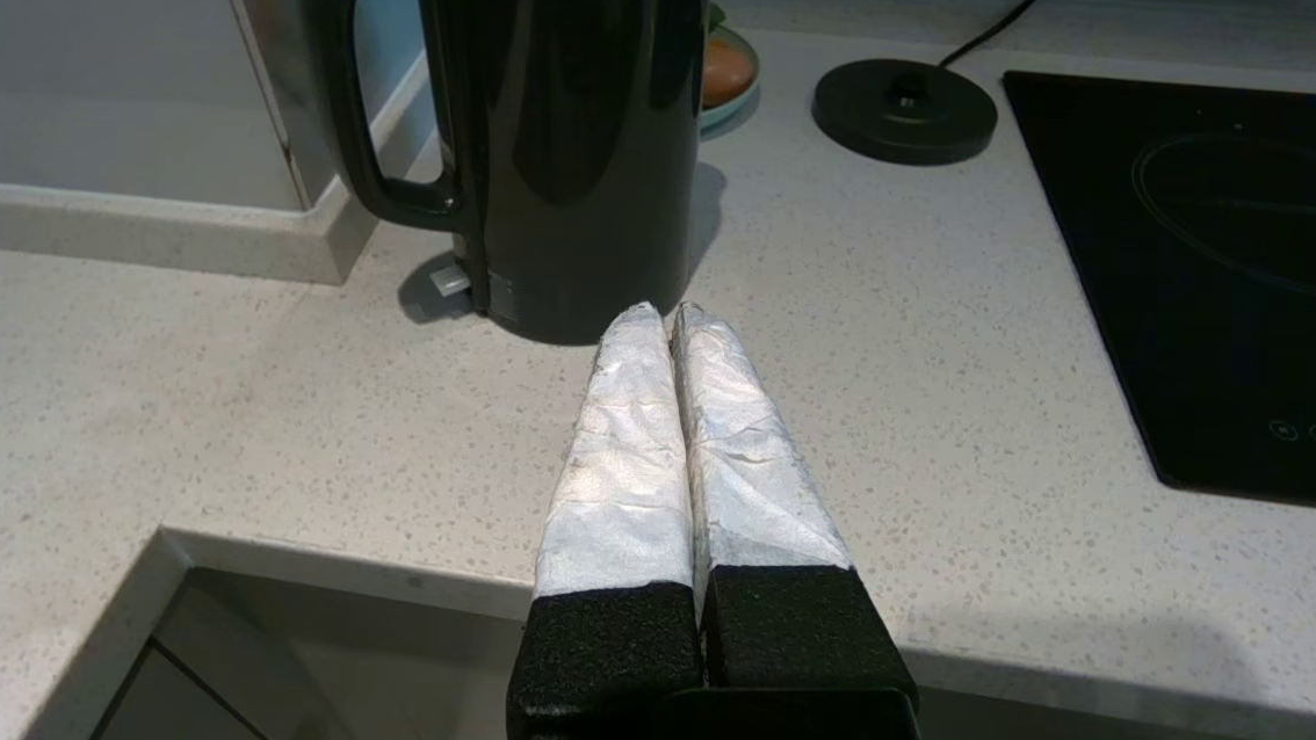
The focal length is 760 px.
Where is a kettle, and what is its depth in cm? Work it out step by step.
Position in the image: (565, 128)
Opposite edges: (333, 142), (696, 142)
Apparent size = 696 - 333 = 363 px
Actual size ≈ 17.4 cm
Distance = focal length · actual size / apparent size = 760 · 17.4 / 363 = 36.4 cm
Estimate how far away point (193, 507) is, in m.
0.372
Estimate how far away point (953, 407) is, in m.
0.406
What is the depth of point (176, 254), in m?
0.475
